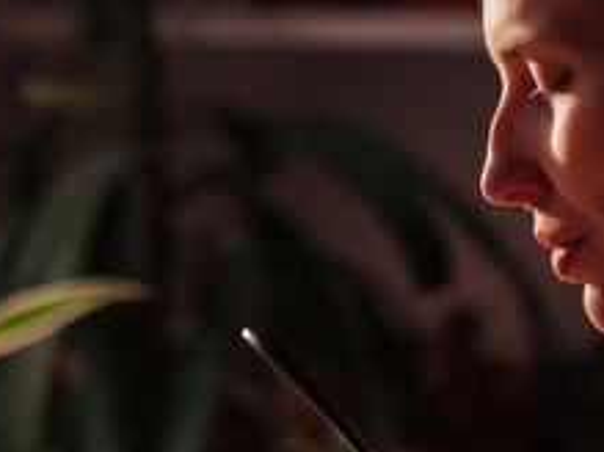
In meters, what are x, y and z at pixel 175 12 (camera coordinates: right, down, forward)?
(-0.14, -0.24, 2.84)

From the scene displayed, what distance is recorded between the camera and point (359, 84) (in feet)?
11.2

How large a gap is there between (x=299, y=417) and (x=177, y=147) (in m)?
0.60

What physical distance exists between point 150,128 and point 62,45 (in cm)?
34

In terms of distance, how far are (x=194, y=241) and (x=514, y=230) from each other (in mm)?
637

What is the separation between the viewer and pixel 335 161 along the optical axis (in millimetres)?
2520

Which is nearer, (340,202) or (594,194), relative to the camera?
(594,194)

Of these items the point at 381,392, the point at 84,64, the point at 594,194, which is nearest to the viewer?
the point at 594,194

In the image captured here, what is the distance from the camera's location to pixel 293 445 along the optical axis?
2.34 metres

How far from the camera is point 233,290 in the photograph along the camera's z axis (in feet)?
8.29

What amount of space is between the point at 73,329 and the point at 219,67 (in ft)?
2.61

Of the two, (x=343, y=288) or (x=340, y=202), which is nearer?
(x=343, y=288)

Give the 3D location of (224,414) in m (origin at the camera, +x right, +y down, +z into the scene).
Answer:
(-0.08, 0.19, 2.58)

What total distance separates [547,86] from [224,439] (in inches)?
60.2

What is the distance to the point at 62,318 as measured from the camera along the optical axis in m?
1.99

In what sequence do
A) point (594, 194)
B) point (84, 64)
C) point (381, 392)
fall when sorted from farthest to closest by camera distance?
point (84, 64) → point (381, 392) → point (594, 194)

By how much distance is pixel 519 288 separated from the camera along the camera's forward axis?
8.60ft

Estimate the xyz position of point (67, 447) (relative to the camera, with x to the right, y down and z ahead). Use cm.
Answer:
(-23, 22, 253)

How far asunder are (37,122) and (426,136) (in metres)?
0.70

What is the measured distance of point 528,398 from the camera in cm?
313

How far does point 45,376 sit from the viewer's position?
2.39 meters

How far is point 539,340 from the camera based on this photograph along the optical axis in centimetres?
275
